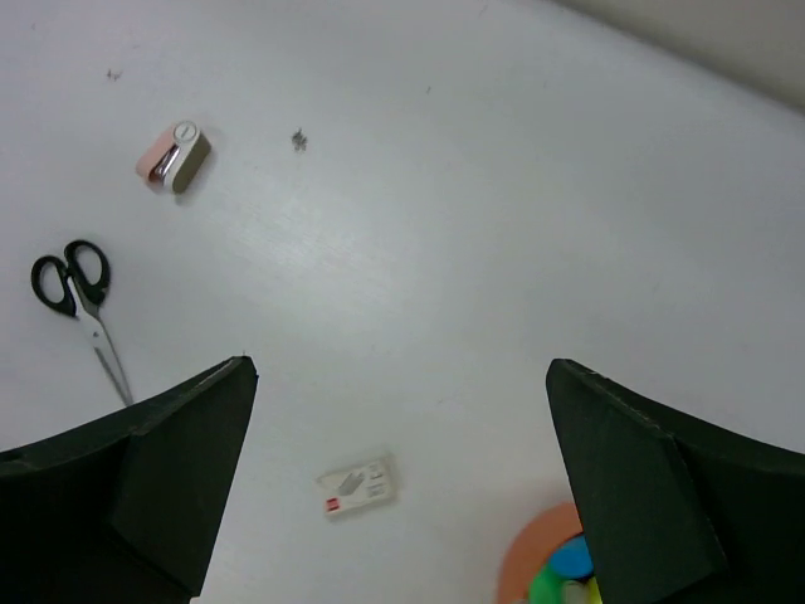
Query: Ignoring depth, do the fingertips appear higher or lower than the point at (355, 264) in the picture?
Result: The fingertips are lower in the picture.
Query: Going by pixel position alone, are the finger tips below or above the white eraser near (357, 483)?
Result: The finger tips appear above the white eraser near (357, 483) in the image.
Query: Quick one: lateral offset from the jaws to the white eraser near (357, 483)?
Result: From here, 3.1 centimeters left.
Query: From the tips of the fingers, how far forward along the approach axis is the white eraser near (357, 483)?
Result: Looks like 6.1 centimeters.
